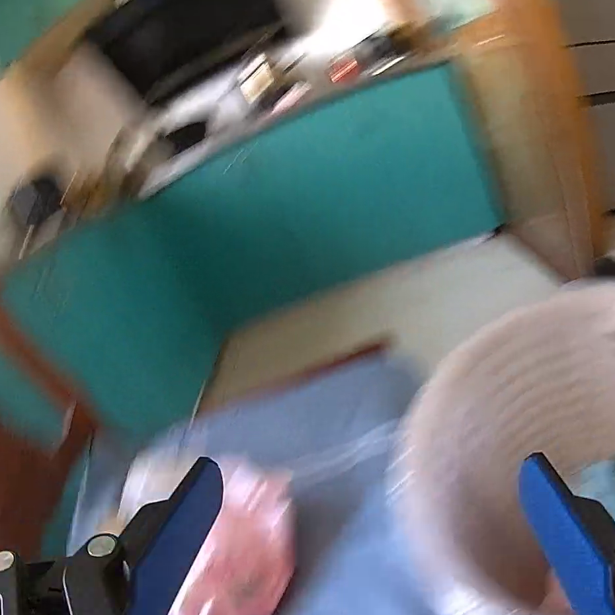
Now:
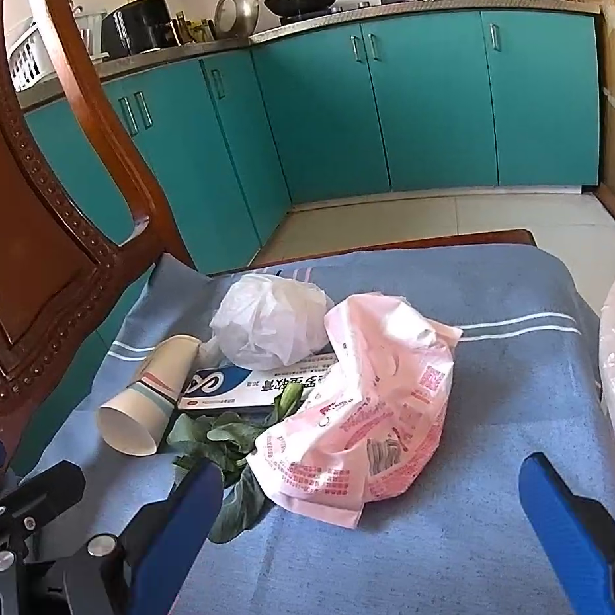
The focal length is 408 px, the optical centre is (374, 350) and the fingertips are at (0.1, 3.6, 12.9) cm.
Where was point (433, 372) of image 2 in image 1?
[268, 521]
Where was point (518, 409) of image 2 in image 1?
[355, 529]
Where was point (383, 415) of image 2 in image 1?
[232, 565]
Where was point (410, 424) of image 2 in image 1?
[259, 566]
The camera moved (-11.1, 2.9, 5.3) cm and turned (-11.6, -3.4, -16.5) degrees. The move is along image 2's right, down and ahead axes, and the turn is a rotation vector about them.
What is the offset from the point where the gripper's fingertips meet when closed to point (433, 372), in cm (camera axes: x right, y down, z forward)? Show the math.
Match in image 1: (268, 521)
Lens distortion: too large to triangulate
Depth by eye ~ 22.1 cm
Right of the camera = (x - centre x) * depth / focal length = (433 - 374) * 22.1 / 408 = 3.2 cm
Down from the camera = (y - centre y) * depth / focal length = (372 - 350) * 22.1 / 408 = 1.2 cm
From the fingertips = (right, down, depth) - fingertips = (3.2, 1.2, 22.1) - (0.1, 3.6, 12.9) = (3.1, -2.4, 9.2) cm
Between the fingers? no
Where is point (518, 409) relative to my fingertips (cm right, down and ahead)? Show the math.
Match in image 1: (355, 529)
Lens distortion: too large to triangulate
Depth by eye ~ 23.1 cm
Right of the camera ~ 8.6 cm
Down from the camera ~ 3.6 cm
From the fingertips = (right, down, depth) - fingertips = (8.6, 3.6, 23.1) - (0.1, 3.6, 12.9) = (8.5, 0.0, 10.2) cm
Between the fingers? no
